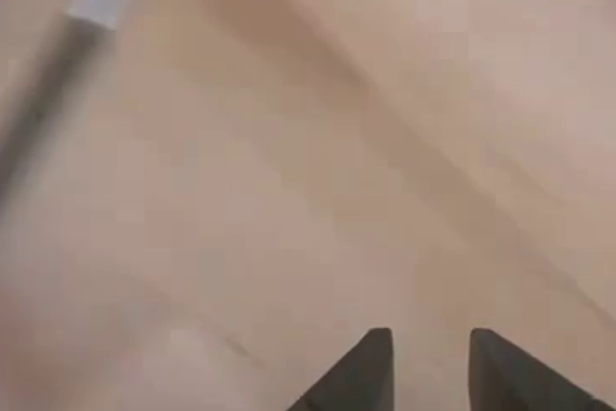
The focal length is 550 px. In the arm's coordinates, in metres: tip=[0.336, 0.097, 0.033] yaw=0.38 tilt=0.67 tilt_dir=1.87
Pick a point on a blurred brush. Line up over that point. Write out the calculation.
Blurred brush: at (0, 173)
Going straight down, the gripper lands at: (410, 375)
Gap right in the picture ≈ -0.121 m
Gap up in the picture ≈ 0.057 m
Picture right, in the arm's axes = (cos(yaw), sin(yaw)) = (cos(0.38), sin(0.38)) = (0.929, 0.371)
Picture up, in the arm's axes = (-sin(yaw), cos(yaw)) = (-0.371, 0.929)
Move = gap right × picture right + gap up × picture up = -0.121 × (0.929, 0.371) + 0.057 × (-0.371, 0.929) = (-0.134, 0.008) m
Target = tip + move = (0.336, 0.097) + (-0.134, 0.008) = (0.202, 0.105) m
Distance to move = √((-0.134)² + 0.008²) = 0.134 m
Already lined up (within 0.02 m)? 0.134 ≥ 0.02, so no
